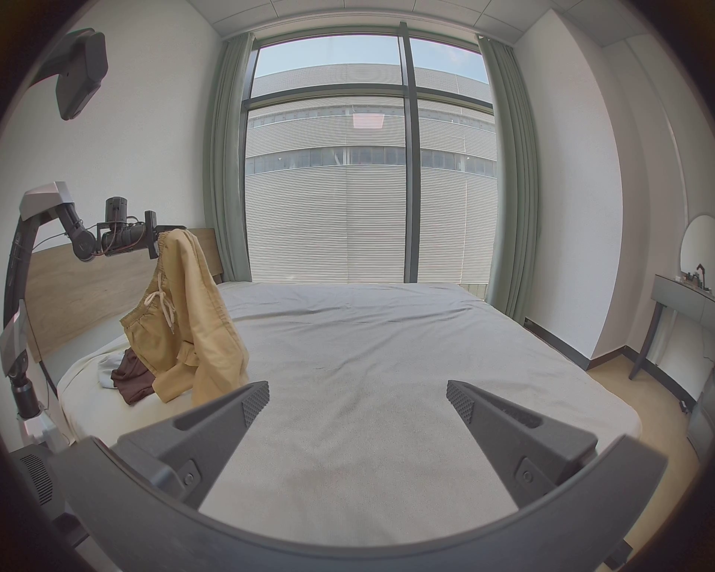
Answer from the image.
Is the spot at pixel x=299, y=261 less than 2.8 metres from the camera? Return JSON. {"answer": true}
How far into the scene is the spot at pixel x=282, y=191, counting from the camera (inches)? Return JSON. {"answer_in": 57.0}
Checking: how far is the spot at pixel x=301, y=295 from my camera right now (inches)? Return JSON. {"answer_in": 47.1}
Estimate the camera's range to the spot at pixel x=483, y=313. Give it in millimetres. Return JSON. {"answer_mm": 887}
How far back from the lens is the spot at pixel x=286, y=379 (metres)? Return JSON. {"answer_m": 0.490}
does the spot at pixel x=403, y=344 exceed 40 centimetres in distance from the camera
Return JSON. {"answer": true}
